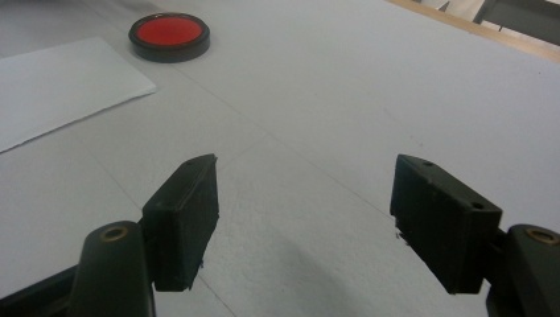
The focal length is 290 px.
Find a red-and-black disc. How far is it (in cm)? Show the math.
Location: (168, 36)
Opposite edges: (130, 37), (209, 37)
Apparent size = 209 − 130 = 79 px
Real size ≈ 6.5 cm
Distance = focal length × real size / apparent size = 290 × 6.5 / 79 = 23.9 cm
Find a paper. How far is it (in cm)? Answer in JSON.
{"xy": [66, 81], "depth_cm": 21.5}
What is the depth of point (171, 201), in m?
0.068
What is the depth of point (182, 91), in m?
0.219
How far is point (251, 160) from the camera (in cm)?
18.0
